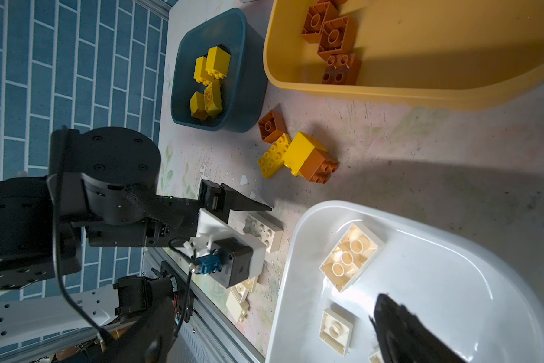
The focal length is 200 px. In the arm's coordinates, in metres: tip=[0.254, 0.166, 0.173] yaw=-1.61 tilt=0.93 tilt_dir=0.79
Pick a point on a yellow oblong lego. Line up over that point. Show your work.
Yellow oblong lego: at (270, 161)
Spot straight below the gripper: (371, 258)
Gap right in the picture ≈ -0.138 m
Gap up in the picture ≈ 0.111 m
Picture right, in the arm's axes = (cos(yaw), sin(yaw)) = (cos(-1.61), sin(-1.61)) = (-0.039, -0.999)
Picture up, in the arm's axes = (-sin(yaw), cos(yaw)) = (0.999, -0.039)
Move = gap right * picture right + gap up * picture up = -0.138 * (-0.039, -0.999) + 0.111 * (0.999, -0.039) = (0.116, 0.134) m
New position = tip + move = (0.254, 0.166) + (0.116, 0.134) = (0.370, 0.300) m
Length of the move = sqrt(0.116^2 + 0.134^2) = 0.177 m
Already lined up (within 0.02 m)? 0.177 >= 0.02, so no
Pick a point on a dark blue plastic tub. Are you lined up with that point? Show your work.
Dark blue plastic tub: at (226, 31)
Spot straight below the gripper: (371, 258)
Gap right in the picture ≈ -0.208 m
Gap up in the picture ≈ 0.332 m
Picture right, in the arm's axes = (cos(yaw), sin(yaw)) = (cos(-1.61), sin(-1.61)) = (-0.039, -0.999)
Picture up, in the arm's axes = (-sin(yaw), cos(yaw)) = (0.999, -0.039)
Move = gap right * picture right + gap up * picture up = -0.208 * (-0.039, -0.999) + 0.332 * (0.999, -0.039) = (0.340, 0.195) m
New position = tip + move = (0.254, 0.166) + (0.340, 0.195) = (0.594, 0.361) m
Length of the move = sqrt(0.340^2 + 0.195^2) = 0.392 m
Lined up (within 0.02 m)? 0.392 >= 0.02, so no
